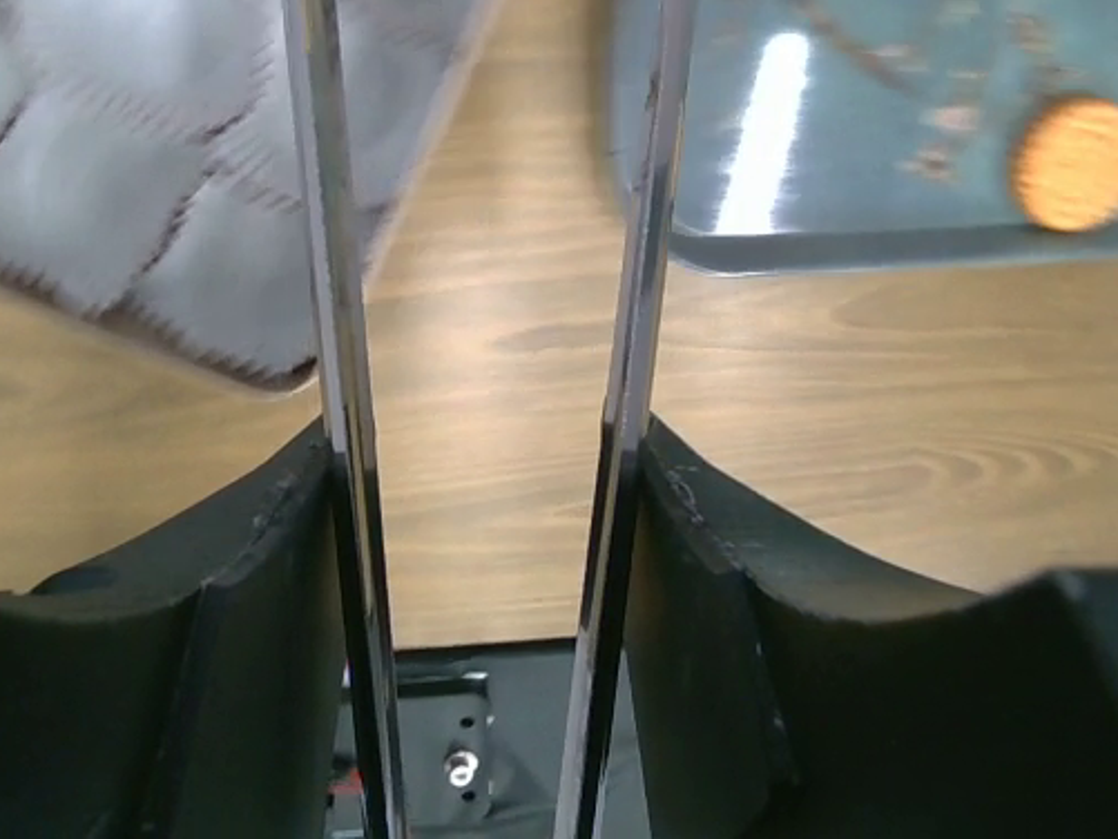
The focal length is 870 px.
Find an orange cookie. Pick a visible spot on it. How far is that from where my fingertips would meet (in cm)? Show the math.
Where the fingertips would meet: pixel (485, 413), depth ~ 14.9 cm
Orange cookie: pixel (1081, 159), depth ~ 31.8 cm
Ahead = object depth - fingertip depth = 31.8 - 14.9 = 16.9 cm
Right of the fingertips ~ 21.7 cm
Down from the fingertips ~ -7.3 cm
Total distance = sqrt(ahead**2 + right**2 + down**2) = sqrt(16.9**2 + 21.7**2 + (-7.3)**2) = 28.5 cm
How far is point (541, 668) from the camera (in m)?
0.378
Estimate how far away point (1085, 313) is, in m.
0.356
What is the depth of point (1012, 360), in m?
0.359
